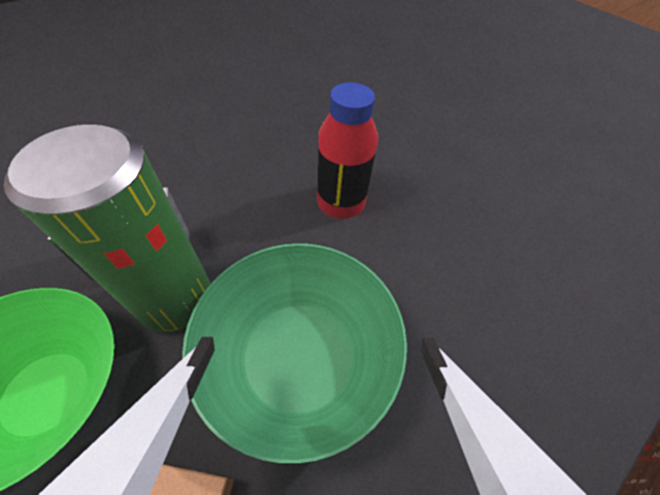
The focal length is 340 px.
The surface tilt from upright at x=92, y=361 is 45 degrees.
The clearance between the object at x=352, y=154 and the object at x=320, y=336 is 6.3 cm.
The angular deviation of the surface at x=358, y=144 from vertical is 25 degrees.
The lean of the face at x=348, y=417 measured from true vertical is 37 degrees.
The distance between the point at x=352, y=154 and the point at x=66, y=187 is 16.8 cm.
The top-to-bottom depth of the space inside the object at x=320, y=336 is 4.0 cm.
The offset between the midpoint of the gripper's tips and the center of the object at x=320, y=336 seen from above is 1.9 cm.
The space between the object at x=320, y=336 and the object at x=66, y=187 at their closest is 1.1 cm.
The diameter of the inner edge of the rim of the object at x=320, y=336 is 12.3 cm.
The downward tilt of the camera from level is 55 degrees.
